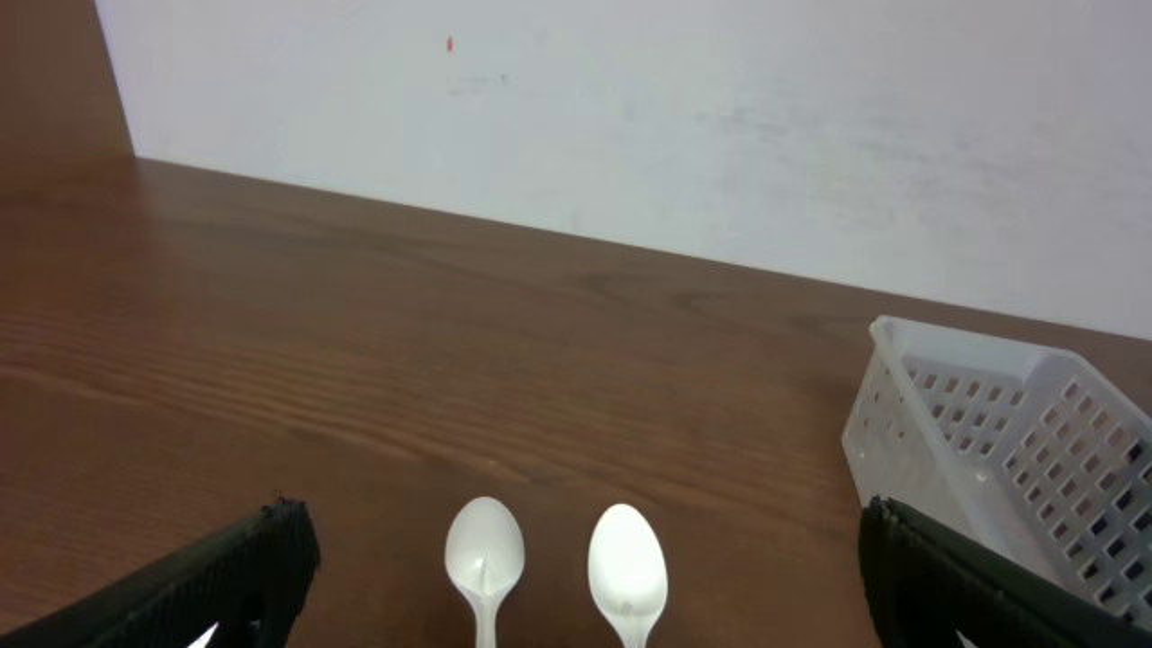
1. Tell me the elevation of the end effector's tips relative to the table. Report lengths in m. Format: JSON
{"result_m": 0.170}
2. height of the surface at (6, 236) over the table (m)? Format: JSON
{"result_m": 0.000}
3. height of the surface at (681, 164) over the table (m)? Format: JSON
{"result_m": 0.098}
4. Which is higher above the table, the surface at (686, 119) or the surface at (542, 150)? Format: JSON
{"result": "surface at (686, 119)"}
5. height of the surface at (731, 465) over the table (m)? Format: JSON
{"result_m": 0.000}
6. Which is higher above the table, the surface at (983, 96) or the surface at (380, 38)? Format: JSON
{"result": "surface at (983, 96)"}
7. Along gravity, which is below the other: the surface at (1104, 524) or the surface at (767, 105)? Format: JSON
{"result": "surface at (1104, 524)"}
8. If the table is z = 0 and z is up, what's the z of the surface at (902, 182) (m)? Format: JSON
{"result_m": 0.118}
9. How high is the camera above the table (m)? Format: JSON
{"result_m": 0.248}
